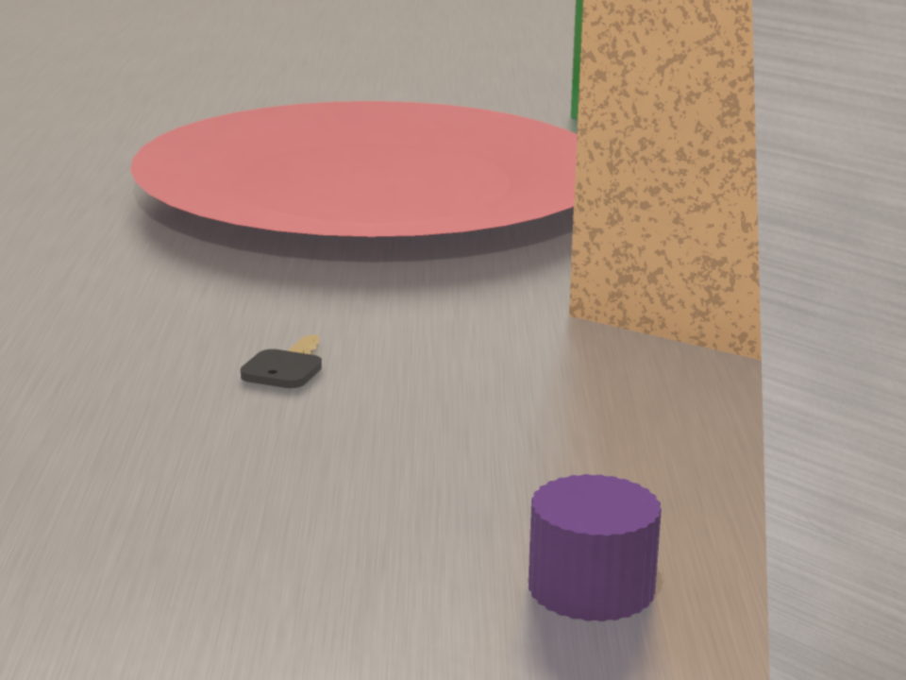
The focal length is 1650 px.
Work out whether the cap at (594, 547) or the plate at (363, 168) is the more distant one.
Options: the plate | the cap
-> the plate
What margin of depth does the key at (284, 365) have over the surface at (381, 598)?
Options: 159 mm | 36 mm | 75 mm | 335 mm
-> 159 mm
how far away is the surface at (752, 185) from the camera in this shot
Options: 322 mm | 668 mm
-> 668 mm
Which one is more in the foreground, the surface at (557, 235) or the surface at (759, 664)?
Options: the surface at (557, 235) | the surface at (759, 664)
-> the surface at (759, 664)
